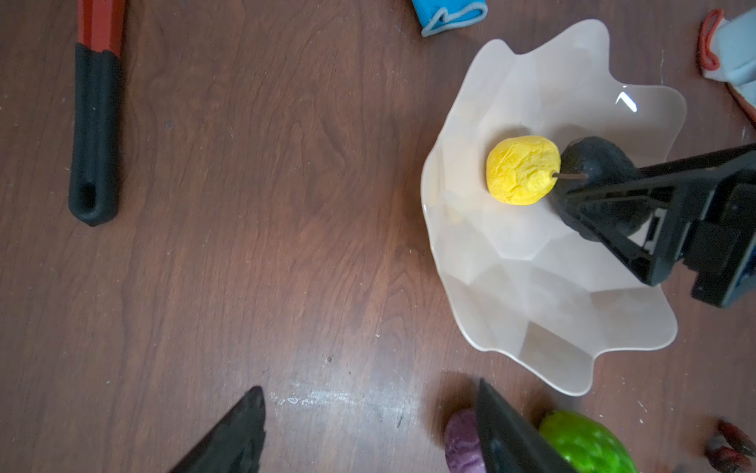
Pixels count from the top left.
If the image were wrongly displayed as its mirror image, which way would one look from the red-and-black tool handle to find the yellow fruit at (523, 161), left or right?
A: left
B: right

A

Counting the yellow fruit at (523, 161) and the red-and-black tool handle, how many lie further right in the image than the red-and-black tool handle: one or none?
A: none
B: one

B

